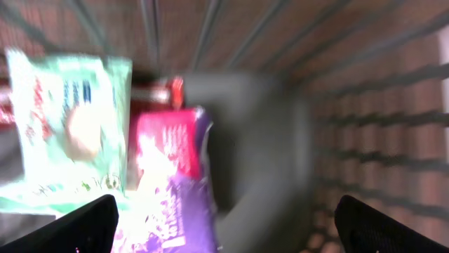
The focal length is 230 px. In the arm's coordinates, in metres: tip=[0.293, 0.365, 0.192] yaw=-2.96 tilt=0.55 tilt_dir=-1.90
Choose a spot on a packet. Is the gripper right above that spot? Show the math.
Packet: pixel (72, 88)
Where the gripper would land: (189, 167)
Offset right in the image: about -0.088 m
Offset up in the image: about 0.062 m
Image right, in the arm's axes = (cos(yaw), sin(yaw)) = (cos(-2.96), sin(-2.96)) = (-0.984, -0.181)
Image up, in the arm's axes = (-sin(yaw), cos(yaw)) = (0.181, -0.984)
Move = offset right * image right + offset up * image up = -0.088 * (-0.984, -0.181) + 0.062 * (0.181, -0.984) = (0.098, -0.045) m
New position = tip + move = (0.293, 0.365) + (0.098, -0.045) = (0.391, 0.320) m
Length of the move = sqrt(0.098^2 + (-0.045)^2) = 0.108 m
Lined up (within 0.02 m)? 0.108 >= 0.02, so no
